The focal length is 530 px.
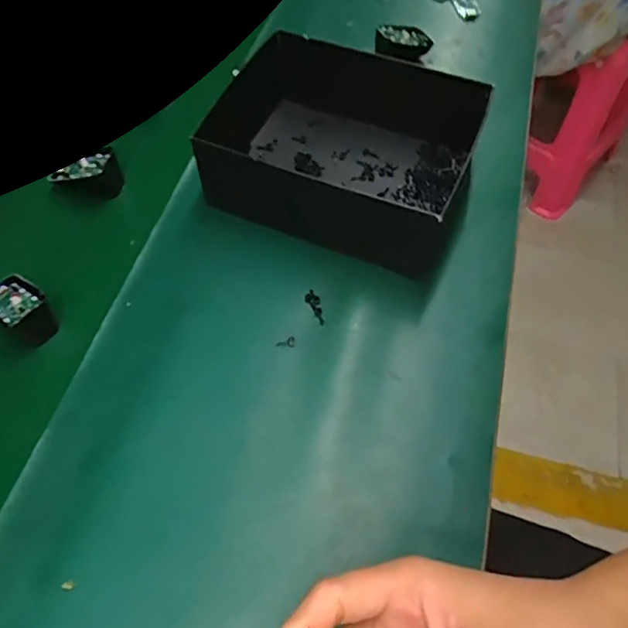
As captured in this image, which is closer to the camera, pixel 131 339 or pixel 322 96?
pixel 131 339

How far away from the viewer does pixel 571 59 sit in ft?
4.043

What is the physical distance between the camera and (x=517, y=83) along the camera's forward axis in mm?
668

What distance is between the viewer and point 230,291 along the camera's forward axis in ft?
1.627

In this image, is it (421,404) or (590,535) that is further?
(590,535)

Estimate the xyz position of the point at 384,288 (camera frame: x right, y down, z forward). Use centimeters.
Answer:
(6.6, -2.3, 49.9)

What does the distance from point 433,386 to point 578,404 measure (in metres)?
0.959

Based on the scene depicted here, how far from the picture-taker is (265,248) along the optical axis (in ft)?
1.691

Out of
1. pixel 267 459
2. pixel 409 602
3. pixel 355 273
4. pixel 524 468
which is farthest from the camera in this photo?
pixel 524 468

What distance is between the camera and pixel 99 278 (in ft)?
1.724

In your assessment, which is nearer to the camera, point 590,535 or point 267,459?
point 267,459

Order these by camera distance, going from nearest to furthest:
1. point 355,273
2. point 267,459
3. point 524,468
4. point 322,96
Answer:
point 267,459
point 355,273
point 322,96
point 524,468

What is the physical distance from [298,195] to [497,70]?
0.350m

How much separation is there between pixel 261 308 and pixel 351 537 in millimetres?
208

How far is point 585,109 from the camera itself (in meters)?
1.406

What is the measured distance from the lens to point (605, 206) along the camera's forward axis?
1.493 m

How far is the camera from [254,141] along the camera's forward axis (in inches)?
23.03

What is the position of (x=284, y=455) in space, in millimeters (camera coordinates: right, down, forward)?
(-24, 115, 433)

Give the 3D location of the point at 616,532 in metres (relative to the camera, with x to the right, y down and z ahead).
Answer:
(0.588, 0.425, 1.040)

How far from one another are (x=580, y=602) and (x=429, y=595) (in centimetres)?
6.9

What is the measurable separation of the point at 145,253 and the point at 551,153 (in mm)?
1318

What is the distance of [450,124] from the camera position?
0.564 metres

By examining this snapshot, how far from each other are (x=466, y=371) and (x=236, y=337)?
20.3 centimetres
